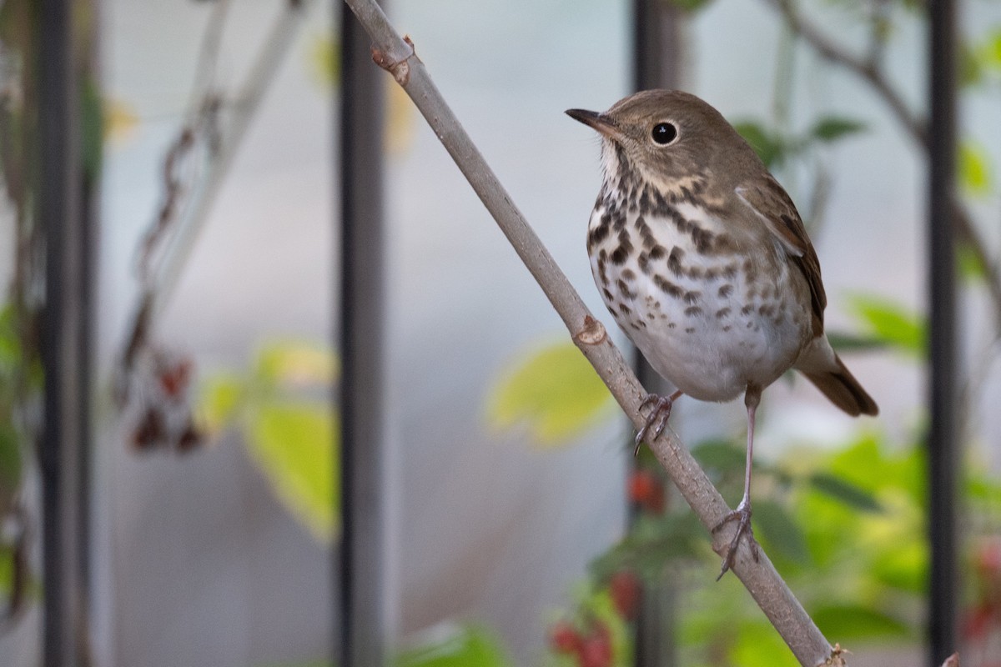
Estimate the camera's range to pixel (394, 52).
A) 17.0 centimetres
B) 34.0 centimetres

B)

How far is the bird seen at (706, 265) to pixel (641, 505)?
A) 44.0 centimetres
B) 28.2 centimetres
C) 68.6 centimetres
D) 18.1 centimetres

D)

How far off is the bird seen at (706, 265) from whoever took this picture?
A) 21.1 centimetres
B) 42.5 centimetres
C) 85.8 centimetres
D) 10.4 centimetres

B)

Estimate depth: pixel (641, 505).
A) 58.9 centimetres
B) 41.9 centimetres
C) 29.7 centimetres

A)

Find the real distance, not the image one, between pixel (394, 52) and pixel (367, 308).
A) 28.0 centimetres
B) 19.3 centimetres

A)

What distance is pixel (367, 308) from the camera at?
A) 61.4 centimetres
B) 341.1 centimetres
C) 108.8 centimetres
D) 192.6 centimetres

A)

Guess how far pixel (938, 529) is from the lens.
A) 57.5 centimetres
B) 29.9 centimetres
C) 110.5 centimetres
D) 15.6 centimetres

A)

